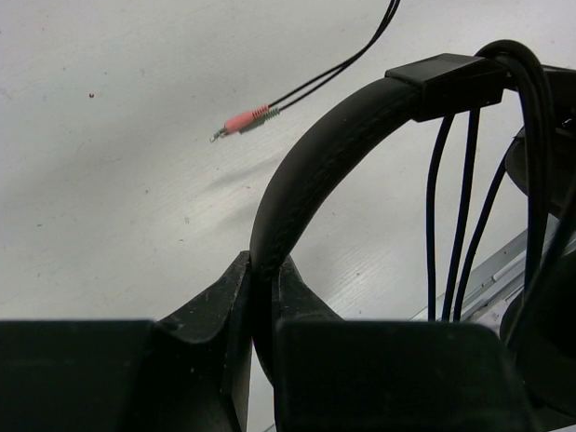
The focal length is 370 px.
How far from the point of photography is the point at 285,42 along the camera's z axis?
1.273ft

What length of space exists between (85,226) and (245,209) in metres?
0.145

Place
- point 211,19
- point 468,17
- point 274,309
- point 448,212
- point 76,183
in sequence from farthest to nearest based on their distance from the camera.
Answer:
point 468,17, point 448,212, point 211,19, point 76,183, point 274,309

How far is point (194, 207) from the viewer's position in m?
0.345

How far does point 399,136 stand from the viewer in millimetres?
403

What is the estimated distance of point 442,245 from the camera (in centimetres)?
39.6

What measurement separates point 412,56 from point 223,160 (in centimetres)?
25.1

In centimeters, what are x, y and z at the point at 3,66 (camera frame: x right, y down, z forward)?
(-25.8, -13.5, 32.3)

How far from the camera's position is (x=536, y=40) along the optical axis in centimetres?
46.3

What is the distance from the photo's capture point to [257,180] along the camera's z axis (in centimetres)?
36.2

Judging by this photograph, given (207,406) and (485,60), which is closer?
(207,406)

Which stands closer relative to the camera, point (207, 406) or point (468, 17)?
point (207, 406)

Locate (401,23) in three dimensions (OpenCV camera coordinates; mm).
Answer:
(131, -221, 423)

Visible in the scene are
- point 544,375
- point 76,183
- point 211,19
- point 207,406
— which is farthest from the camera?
point 211,19

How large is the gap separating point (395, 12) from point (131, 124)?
1.052 feet

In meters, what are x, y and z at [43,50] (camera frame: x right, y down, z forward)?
(-0.228, -0.154, 0.333)

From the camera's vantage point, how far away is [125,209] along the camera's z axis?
0.330 m

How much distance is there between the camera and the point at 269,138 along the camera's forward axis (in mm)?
370

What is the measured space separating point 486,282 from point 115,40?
0.458 m

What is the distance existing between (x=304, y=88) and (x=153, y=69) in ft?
0.503

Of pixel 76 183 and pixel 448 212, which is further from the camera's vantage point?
pixel 448 212

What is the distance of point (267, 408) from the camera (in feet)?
1.099

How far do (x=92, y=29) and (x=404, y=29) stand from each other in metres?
0.333
